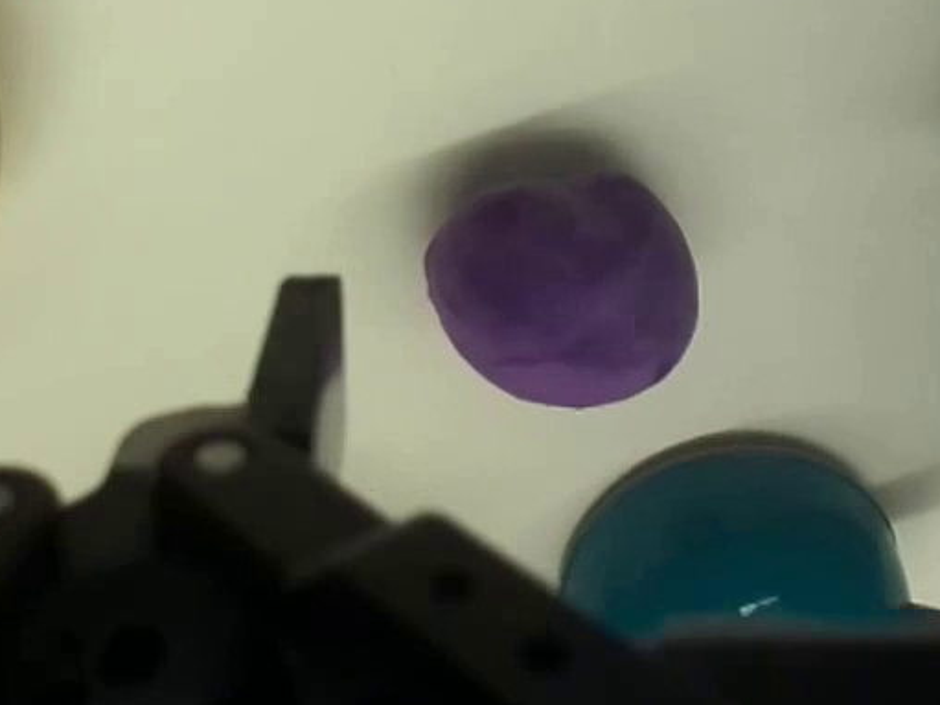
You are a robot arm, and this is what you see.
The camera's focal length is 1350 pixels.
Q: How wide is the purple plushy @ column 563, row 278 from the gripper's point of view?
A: It measures about 7.6 cm.
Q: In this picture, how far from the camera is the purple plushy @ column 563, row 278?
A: It's 38.1 cm away.
